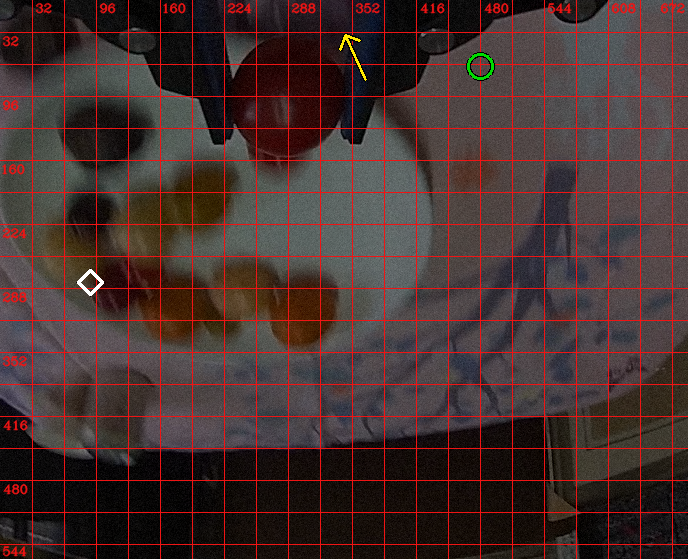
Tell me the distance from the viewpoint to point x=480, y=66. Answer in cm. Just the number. 21.0
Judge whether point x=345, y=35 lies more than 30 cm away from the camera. no
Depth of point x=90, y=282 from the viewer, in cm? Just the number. 28.4
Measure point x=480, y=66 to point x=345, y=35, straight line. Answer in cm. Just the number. 7.0
